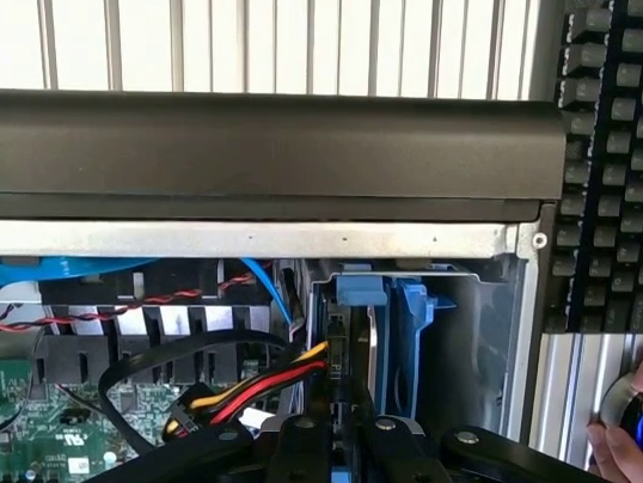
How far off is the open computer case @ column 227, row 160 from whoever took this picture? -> 137 mm
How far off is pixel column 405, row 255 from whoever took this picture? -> 147 mm
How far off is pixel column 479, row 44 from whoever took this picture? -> 309 mm
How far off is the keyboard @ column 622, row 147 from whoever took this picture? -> 292 mm
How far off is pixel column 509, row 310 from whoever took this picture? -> 167 mm
